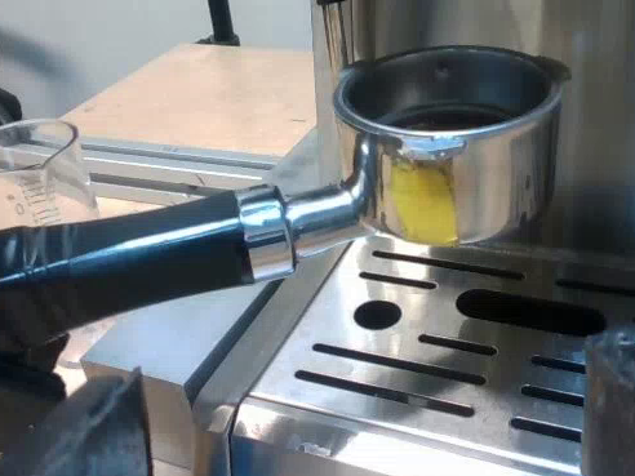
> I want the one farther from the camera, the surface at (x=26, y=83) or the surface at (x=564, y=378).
the surface at (x=26, y=83)
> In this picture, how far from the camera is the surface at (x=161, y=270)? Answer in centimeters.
20.3 centimeters
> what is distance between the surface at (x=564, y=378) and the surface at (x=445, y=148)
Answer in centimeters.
12.2 centimeters
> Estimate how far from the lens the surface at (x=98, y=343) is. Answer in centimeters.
32.7 centimeters
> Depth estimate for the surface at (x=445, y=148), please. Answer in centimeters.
18.4 centimeters
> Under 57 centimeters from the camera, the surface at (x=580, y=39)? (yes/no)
yes
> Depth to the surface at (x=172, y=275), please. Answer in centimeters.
20.4 centimeters
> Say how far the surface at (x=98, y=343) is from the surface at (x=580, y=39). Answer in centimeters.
22.1 centimeters
